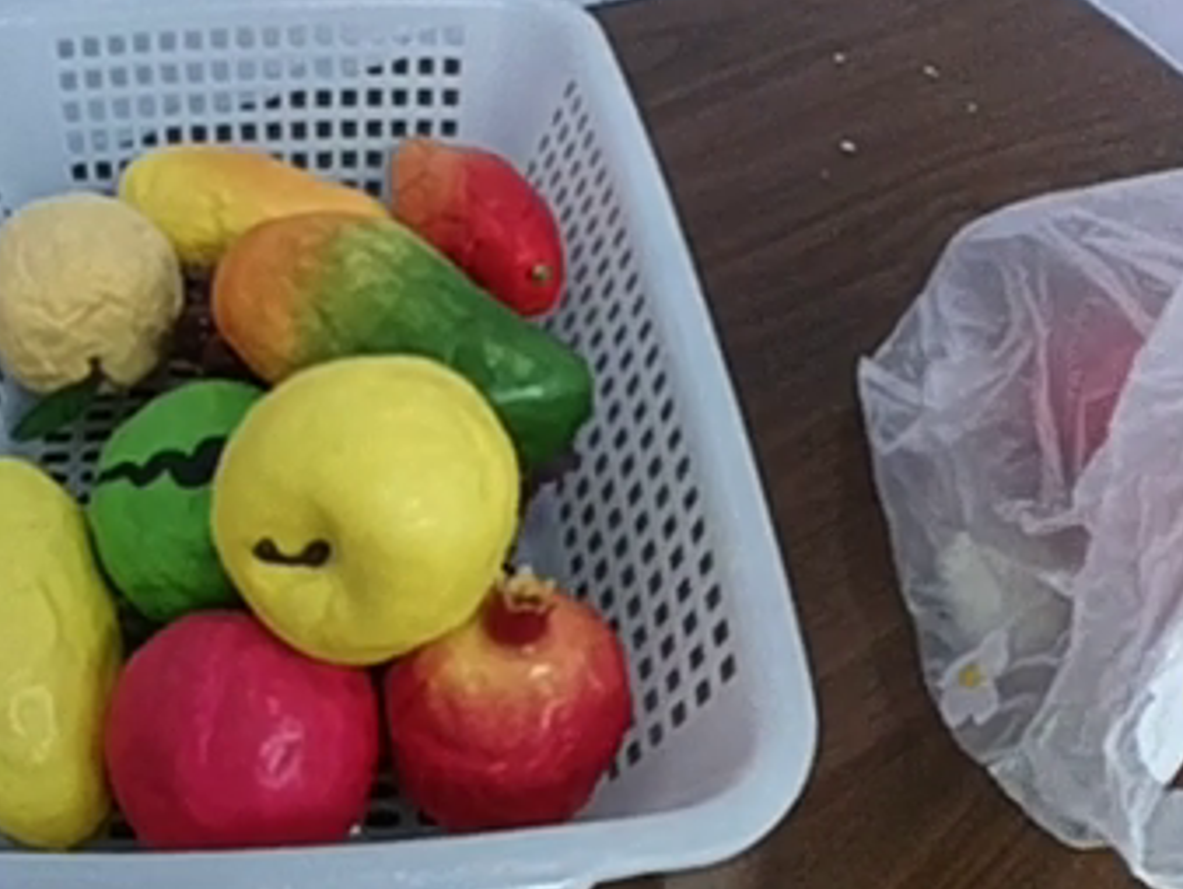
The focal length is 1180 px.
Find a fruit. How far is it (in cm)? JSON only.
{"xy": [369, 484], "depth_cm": 26.4}
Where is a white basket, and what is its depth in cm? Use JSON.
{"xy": [29, 106], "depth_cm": 44.5}
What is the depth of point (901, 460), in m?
0.423
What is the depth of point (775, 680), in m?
0.273
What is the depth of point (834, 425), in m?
0.460
